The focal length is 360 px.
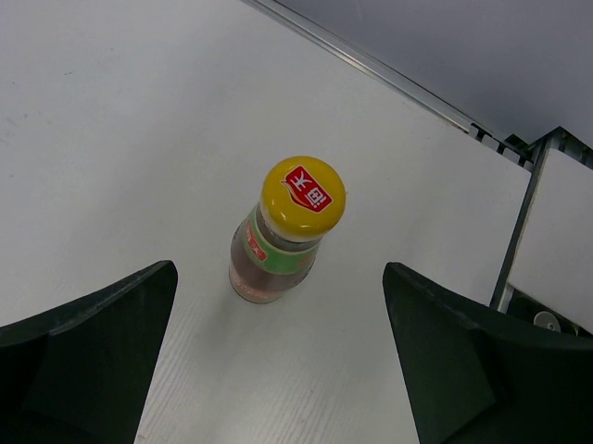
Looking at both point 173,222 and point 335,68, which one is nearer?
point 173,222

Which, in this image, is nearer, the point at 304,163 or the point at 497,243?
the point at 304,163

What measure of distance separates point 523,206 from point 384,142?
6.58 inches

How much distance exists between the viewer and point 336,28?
447 millimetres

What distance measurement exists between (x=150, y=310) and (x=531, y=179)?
434 mm

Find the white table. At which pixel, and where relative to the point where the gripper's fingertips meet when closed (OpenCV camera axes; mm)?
[112, 139], offset (-154, -96, 169)

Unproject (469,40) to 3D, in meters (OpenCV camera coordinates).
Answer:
(0.190, -0.202, 0.385)

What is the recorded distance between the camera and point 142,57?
13.67 inches

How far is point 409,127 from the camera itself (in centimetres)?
38.5

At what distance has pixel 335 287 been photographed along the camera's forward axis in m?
0.321

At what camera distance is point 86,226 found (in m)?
0.294

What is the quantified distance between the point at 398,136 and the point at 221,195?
0.640 ft

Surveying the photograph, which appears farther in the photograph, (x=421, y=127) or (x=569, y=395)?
(x=421, y=127)

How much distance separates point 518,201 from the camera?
386mm

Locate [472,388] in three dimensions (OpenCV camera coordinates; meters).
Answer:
(0.039, 0.035, 0.077)

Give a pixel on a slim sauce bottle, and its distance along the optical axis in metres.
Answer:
(274,251), 0.163 metres

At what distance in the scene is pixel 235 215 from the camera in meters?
0.320

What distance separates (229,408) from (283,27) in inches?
14.88

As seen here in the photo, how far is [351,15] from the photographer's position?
1.398ft
